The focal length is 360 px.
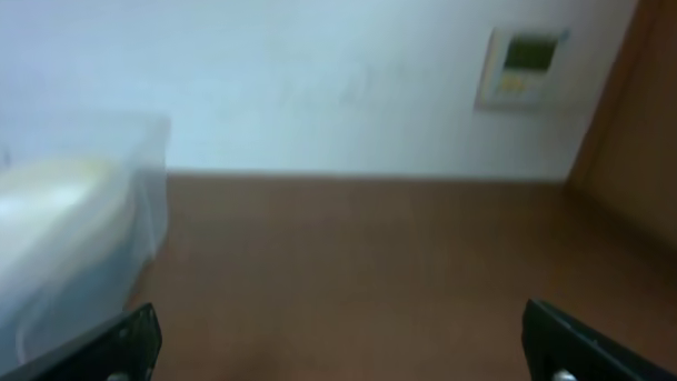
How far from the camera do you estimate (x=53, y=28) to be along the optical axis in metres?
0.494

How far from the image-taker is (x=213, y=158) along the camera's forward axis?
60.7 centimetres

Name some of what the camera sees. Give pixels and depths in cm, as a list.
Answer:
- white wall (312, 68): 56.4 cm
- small panel (523, 67): 60.3 cm

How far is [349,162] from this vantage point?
0.643 m

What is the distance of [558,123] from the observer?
25.96 inches

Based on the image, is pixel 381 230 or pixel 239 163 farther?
pixel 239 163

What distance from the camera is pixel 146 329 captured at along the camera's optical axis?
0.089m

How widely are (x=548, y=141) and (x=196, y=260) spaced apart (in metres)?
0.637

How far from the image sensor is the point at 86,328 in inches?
10.81

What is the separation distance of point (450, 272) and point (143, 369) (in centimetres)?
37.9

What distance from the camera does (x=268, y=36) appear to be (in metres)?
0.536

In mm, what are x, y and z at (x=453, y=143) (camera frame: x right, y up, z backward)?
(206, 84, -652)

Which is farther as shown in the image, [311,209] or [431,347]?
[311,209]

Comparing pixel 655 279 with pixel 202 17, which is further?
pixel 202 17

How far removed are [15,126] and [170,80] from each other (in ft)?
0.822

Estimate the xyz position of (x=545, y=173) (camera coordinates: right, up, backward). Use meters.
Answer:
(0.401, 0.032, -0.703)

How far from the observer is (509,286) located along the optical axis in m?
0.407

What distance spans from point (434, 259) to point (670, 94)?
44.7cm
